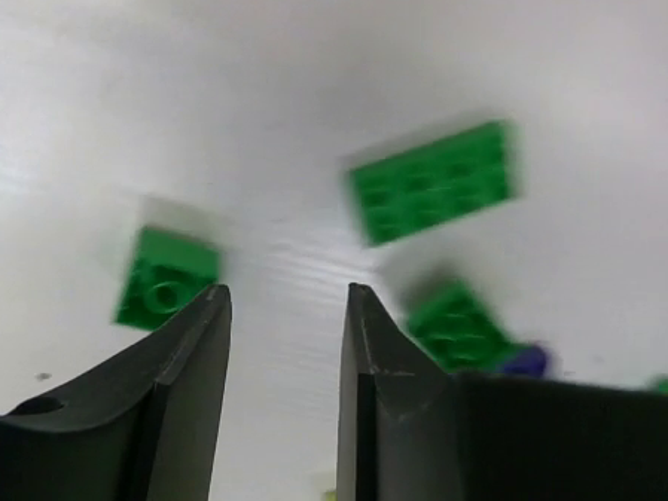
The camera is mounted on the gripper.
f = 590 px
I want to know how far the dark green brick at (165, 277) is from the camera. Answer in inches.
8.4 inches
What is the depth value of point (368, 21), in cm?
19.5 centimetres
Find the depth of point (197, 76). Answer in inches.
7.5 inches
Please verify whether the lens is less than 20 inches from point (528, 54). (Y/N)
Y
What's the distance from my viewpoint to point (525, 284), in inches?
10.6 inches
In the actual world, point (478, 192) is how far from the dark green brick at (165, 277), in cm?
12.2 centimetres
